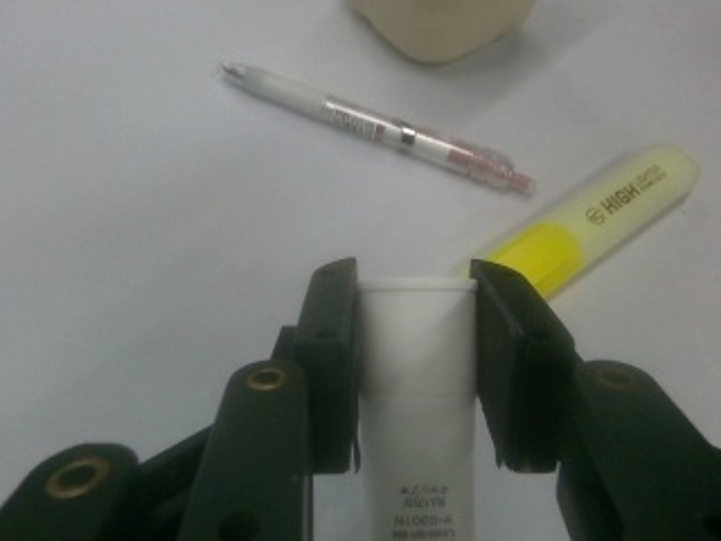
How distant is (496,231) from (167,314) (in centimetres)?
12.9

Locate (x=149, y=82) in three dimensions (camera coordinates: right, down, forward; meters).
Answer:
(-0.095, -0.085, 0.222)

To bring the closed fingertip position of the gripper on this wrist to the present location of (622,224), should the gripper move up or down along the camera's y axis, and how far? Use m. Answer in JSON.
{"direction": "up", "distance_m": 0.026}

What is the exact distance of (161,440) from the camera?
0.151 m

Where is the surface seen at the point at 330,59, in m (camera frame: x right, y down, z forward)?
(-0.015, -0.103, 0.238)

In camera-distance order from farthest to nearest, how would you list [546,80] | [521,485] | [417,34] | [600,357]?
[546,80]
[417,34]
[600,357]
[521,485]

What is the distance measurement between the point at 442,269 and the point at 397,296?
101 millimetres

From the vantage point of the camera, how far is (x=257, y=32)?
24.3 centimetres

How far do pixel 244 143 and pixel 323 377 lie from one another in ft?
0.521

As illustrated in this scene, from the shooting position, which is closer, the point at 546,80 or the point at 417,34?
the point at 417,34

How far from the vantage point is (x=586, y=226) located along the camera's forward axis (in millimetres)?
186

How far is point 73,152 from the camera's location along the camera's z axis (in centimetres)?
20.0

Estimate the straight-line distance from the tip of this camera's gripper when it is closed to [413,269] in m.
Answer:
0.074

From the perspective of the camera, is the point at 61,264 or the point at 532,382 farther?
the point at 61,264

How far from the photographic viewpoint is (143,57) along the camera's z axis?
0.751 feet

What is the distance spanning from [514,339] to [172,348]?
127mm

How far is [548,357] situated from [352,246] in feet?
0.403

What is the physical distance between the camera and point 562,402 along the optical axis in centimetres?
7.4

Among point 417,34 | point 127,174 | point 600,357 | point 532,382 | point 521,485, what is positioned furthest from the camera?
point 417,34

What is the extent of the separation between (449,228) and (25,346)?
0.156 m

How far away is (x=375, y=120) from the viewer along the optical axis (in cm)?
20.9

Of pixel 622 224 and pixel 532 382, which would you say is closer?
pixel 532 382

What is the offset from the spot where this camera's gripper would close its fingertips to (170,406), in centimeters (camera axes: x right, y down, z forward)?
(-7.2, 3.6, 4.3)

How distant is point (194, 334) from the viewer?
16.8 centimetres

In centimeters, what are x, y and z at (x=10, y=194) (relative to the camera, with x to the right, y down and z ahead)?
(-13.5, -2.9, 18.8)

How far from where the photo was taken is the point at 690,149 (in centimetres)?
23.0

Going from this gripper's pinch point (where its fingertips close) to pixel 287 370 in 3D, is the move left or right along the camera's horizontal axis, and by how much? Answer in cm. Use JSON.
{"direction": "left", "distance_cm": 2.2}
